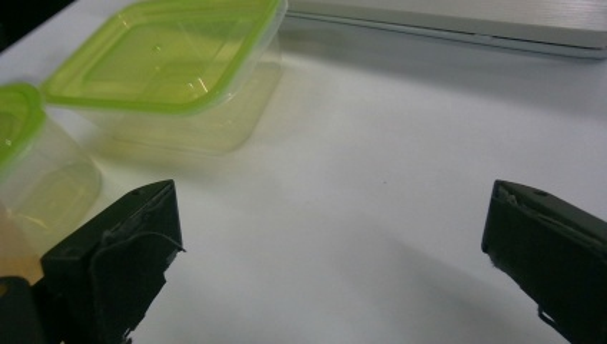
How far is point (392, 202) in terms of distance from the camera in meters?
0.149

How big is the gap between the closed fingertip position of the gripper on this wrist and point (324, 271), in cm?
4.8

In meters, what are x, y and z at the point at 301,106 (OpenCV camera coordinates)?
(-0.001, -0.042, 0.201)

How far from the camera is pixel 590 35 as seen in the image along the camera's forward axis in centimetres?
15.4

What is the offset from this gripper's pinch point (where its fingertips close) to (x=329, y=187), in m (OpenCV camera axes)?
(0.005, 0.002, 0.051)

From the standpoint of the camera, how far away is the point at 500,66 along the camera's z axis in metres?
0.176

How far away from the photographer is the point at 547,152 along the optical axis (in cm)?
14.3

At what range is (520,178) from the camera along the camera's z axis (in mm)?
140

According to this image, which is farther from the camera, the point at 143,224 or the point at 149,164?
the point at 149,164

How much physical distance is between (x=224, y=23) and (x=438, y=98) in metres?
0.153

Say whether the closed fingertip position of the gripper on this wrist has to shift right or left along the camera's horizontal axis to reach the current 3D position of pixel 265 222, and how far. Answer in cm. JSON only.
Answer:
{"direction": "left", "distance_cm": 2.8}

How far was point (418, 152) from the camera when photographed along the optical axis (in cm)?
16.0

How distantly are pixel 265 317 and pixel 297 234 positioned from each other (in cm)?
4.0

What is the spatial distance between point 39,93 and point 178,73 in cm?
9.4

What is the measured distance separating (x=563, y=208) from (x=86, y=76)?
25.7 centimetres

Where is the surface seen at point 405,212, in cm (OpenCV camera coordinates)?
(4.8, 1.9, 14.5)

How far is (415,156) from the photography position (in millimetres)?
159

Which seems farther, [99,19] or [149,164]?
[99,19]

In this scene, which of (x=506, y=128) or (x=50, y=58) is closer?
(x=506, y=128)

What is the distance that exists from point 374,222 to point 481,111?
0.084m

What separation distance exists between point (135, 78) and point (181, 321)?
176 mm

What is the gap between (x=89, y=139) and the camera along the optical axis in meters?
0.246

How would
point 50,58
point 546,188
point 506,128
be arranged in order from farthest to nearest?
1. point 50,58
2. point 506,128
3. point 546,188

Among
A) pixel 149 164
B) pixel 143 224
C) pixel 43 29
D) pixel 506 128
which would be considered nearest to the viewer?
pixel 143 224

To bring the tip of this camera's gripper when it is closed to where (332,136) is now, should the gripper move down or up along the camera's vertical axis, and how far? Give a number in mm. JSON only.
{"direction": "up", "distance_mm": 27}

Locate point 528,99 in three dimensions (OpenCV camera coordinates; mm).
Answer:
(117, -37, 160)

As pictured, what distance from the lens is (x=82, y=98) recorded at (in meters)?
0.184
